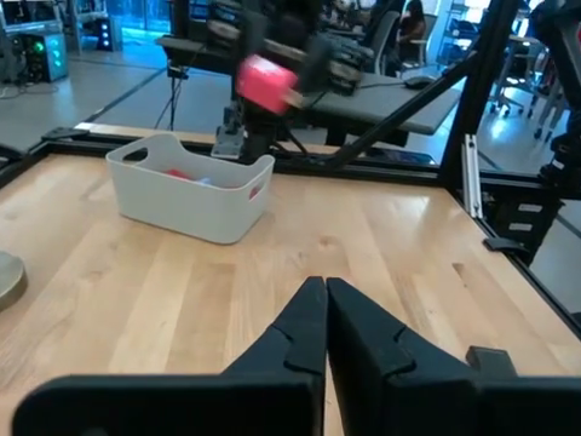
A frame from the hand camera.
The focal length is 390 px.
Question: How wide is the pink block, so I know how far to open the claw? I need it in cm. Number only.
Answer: 5.1

